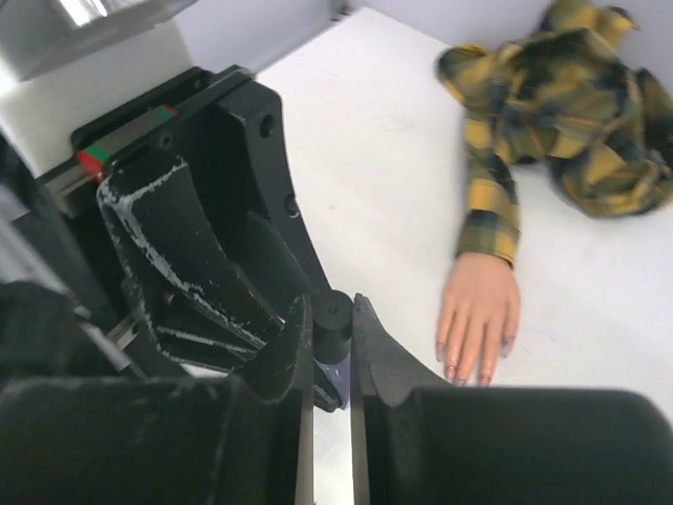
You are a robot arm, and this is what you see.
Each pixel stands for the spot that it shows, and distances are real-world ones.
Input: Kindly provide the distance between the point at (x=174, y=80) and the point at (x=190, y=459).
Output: 12.3 centimeters
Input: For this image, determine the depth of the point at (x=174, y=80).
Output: 12.4 centimeters
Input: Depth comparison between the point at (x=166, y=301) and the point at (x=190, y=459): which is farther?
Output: the point at (x=166, y=301)
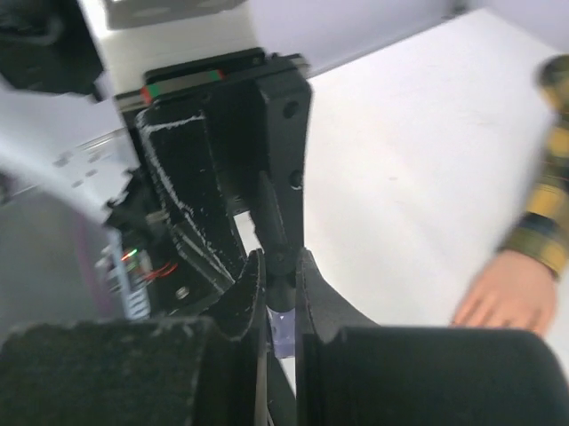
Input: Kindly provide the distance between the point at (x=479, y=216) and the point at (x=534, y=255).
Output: 9.5 centimeters
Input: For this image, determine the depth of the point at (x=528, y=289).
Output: 39.4 centimeters
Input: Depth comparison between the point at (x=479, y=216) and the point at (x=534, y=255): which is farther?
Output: the point at (x=479, y=216)
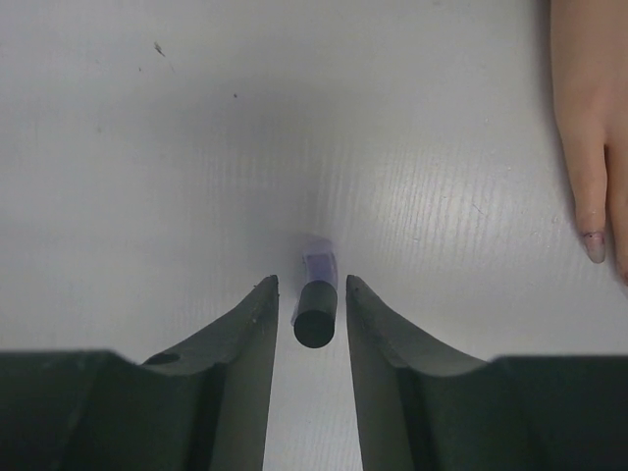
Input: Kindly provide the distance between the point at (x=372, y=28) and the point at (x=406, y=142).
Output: 5.6 centimeters
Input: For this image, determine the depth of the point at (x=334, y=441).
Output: 21.8 centimeters
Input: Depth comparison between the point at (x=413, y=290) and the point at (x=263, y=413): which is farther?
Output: the point at (x=413, y=290)
